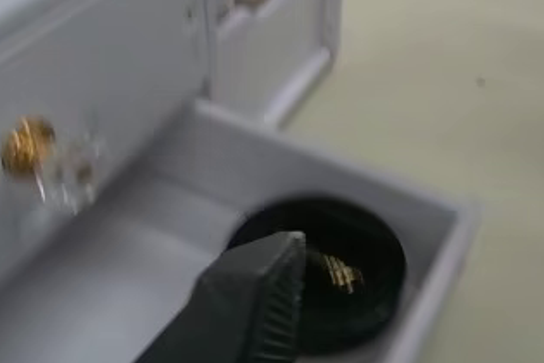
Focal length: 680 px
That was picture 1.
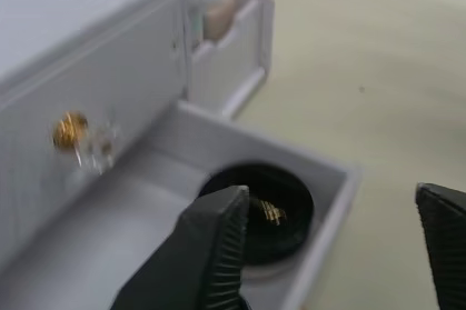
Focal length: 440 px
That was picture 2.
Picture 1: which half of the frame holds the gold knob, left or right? left
